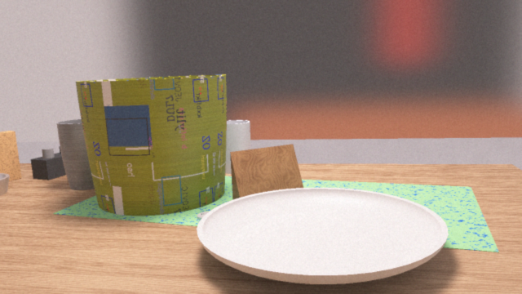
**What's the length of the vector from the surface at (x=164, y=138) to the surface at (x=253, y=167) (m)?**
0.115 m

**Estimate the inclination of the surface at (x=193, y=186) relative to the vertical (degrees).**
5°

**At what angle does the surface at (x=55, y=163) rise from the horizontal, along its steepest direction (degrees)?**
90°

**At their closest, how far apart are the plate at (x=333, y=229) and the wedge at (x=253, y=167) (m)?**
0.033 m

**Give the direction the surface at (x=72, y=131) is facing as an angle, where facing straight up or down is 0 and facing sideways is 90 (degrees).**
89°

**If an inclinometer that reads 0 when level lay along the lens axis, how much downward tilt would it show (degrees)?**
10°

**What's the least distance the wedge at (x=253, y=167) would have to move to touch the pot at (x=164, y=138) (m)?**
0.019 m

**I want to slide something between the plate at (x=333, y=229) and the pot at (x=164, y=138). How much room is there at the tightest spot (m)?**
0.068 m

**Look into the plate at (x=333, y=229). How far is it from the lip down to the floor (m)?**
0.018 m

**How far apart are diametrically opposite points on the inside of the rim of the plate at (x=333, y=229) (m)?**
0.210 m

